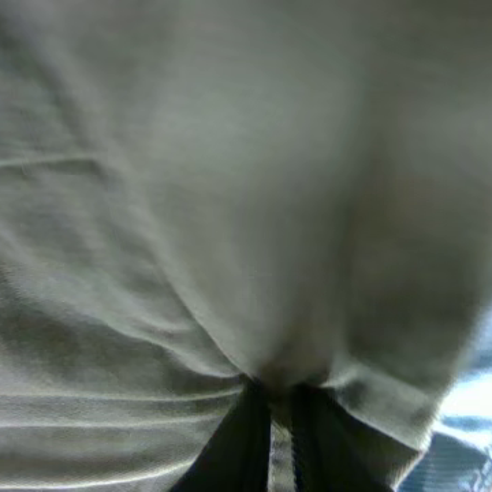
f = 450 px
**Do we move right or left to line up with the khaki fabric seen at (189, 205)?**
left

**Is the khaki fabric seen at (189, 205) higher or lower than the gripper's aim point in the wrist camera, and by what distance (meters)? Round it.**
up by 0.04 m

